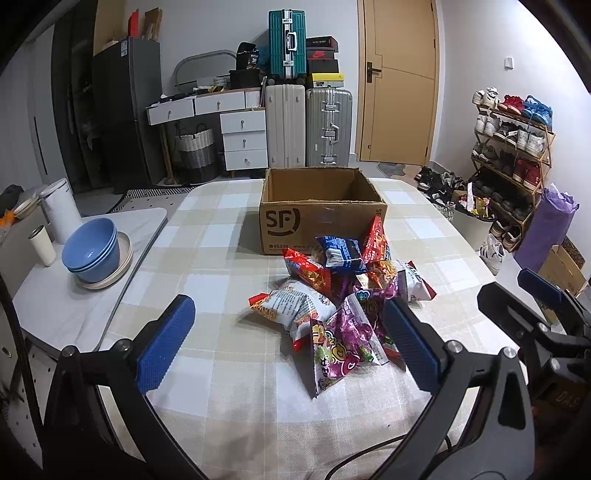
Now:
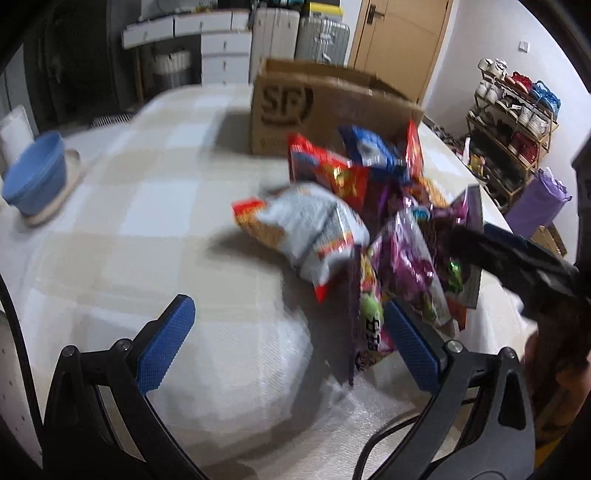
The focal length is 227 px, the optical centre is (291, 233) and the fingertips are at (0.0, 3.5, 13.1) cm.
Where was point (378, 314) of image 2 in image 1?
[328, 356]
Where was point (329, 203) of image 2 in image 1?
[302, 295]
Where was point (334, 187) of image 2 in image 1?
[310, 282]
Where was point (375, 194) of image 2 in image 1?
[339, 282]
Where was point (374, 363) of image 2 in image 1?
[330, 384]
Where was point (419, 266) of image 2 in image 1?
[361, 328]
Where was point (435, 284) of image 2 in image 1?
[373, 339]
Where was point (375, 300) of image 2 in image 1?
[326, 348]
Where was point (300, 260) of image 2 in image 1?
[288, 328]
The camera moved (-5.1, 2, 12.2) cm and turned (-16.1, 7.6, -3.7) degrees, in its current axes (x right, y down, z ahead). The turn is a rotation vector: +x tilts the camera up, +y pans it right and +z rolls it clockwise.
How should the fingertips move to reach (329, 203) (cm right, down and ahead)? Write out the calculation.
In image 1: (302, 295)
Lens distortion: small
With the camera's turn undone = (302, 295) rotated by (16.1, -7.6, 3.7) degrees = (270, 229)
Shift in x = 270 - 329 = -59 px
Pixels from centre = 270 - 291 = -21 px
Depth = (focal length * move right - pixels from centre * move ahead) / shift = (227 * (-5.1) - (-21) * 12.2) / (-59) = (-1157.7 - (-256.2)) / (-59) = -901.5 / (-59) = 15.3 cm
Right of the camera = (x - centre x) * depth / focal length = (329 - 291) * 15.3 / 227 = 2.6 cm
Down from the camera = (y - centre y) * depth / focal length = (203 - 233) * 15.3 / 227 = -2.0 cm
From the fingertips = (right, down, depth) - fingertips = (2.6, -2.0, 15.3) - (0.0, 3.5, 13.1) = (2.6, -5.5, 2.2) cm
Between the fingers? no
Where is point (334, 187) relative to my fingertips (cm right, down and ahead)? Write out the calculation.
In image 1: (310, 282)
Lens distortion: small
With the camera's turn undone = (310, 282) rotated by (16.1, -7.6, 3.7) degrees = (278, 217)
Shift in x = 278 - 334 = -56 px
Pixels from centre = 278 - 291 = -13 px
Depth = (focal length * move right - pixels from centre * move ahead) / shift = (227 * (-5.1) - (-13) * 12.2) / (-56) = (-1157.7 - (-158.6)) / (-56) = -999.1 / (-56) = 17.8 cm
Right of the camera = (x - centre x) * depth / focal length = (334 - 291) * 17.8 / 227 = 3.4 cm
Down from the camera = (y - centre y) * depth / focal length = (187 - 233) * 17.8 / 227 = -3.6 cm
From the fingertips = (right, down, depth) - fingertips = (3.4, -3.6, 17.8) - (0.0, 3.5, 13.1) = (3.4, -7.1, 4.7) cm
Between the fingers? no
